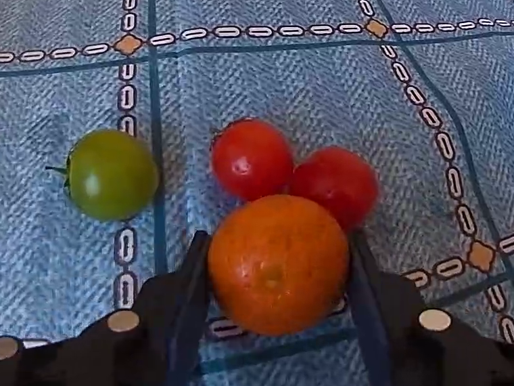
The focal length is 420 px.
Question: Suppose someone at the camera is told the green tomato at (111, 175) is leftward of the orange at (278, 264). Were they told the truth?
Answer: yes

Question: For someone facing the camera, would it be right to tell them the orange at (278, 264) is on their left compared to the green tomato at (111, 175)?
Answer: yes

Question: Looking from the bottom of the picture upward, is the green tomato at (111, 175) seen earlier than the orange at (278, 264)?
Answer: no

